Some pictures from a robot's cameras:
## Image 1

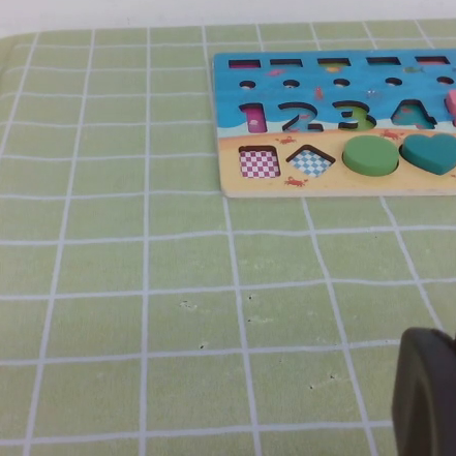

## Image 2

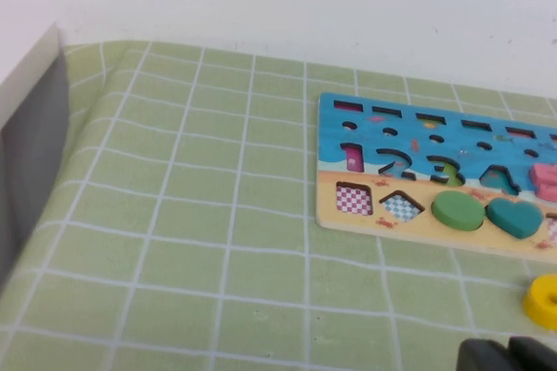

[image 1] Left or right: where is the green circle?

Right.

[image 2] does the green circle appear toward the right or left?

Right.

